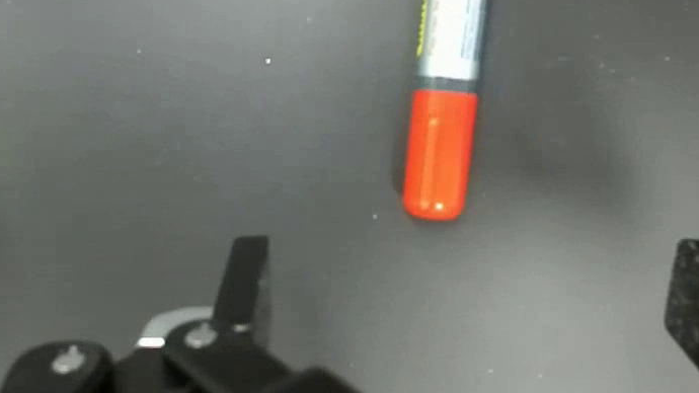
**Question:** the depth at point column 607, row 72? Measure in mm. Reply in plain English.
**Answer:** The camera is 221 millimetres from point column 607, row 72.

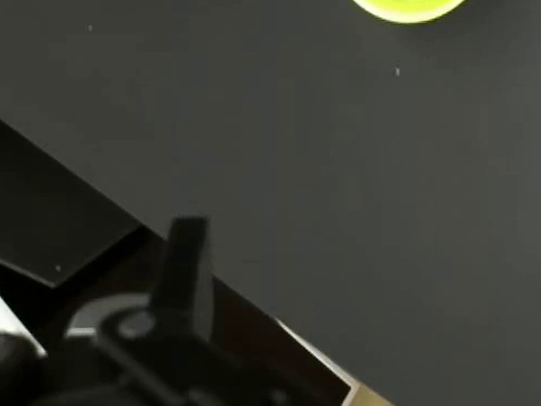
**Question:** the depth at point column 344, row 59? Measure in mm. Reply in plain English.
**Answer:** The camera is 538 millimetres from point column 344, row 59.

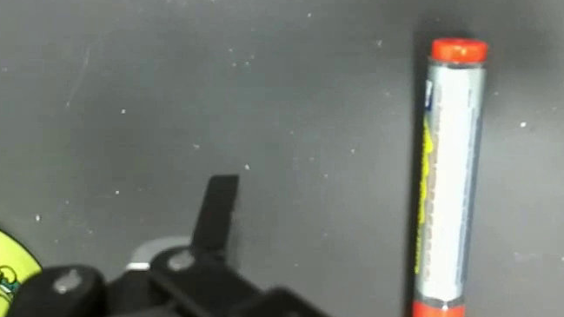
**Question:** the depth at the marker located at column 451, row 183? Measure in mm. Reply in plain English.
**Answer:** The camera is 211 millimetres from the marker located at column 451, row 183.

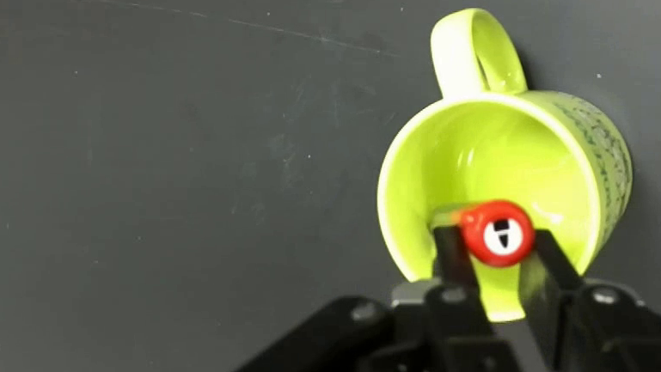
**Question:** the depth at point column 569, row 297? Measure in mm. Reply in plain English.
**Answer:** The camera is 130 millimetres from point column 569, row 297.

